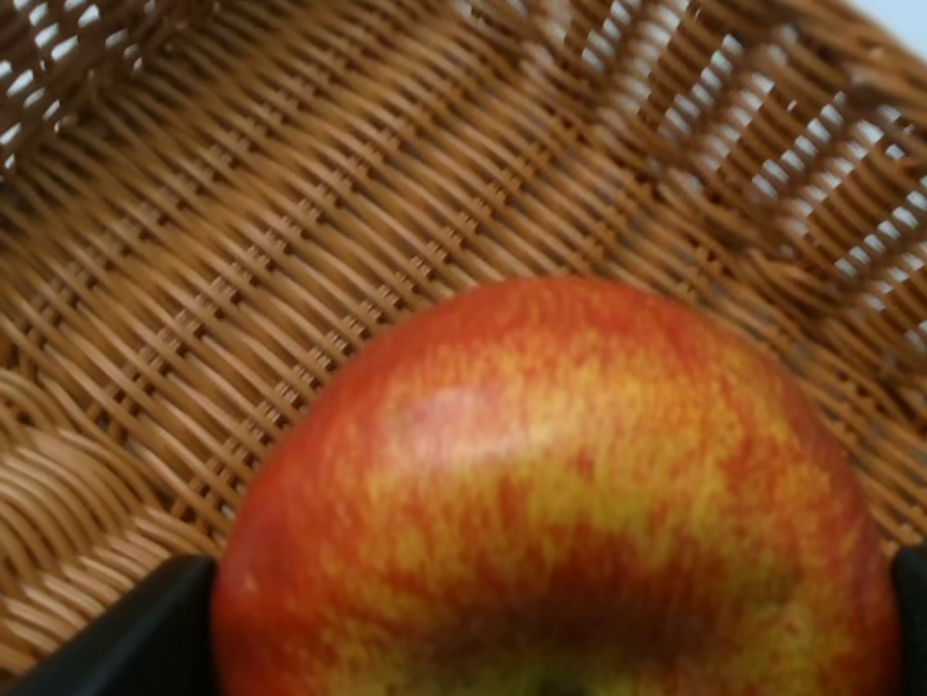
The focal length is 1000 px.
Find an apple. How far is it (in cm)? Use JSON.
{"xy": [561, 485], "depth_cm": 9.5}
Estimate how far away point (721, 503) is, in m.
0.096
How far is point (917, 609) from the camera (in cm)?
10.7
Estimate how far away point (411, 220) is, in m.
0.223
